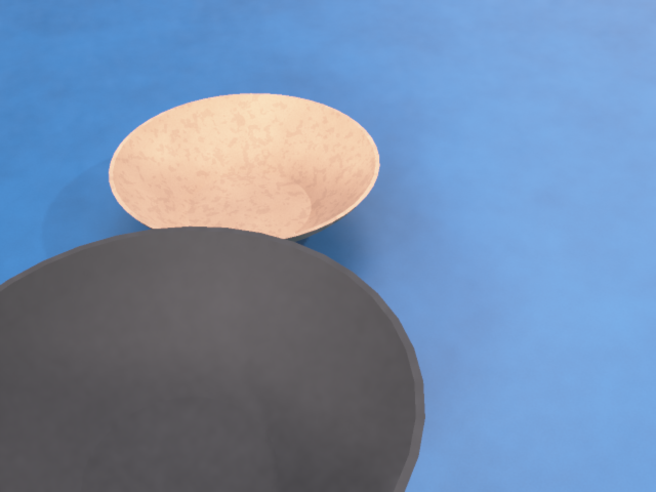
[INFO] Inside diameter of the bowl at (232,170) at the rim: 5.1 inches
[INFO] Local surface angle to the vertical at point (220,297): 38°
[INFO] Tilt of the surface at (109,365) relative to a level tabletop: 39°
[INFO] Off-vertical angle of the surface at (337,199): 50°
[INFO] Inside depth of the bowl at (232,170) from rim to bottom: 1.2 inches
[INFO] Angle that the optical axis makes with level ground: 40°
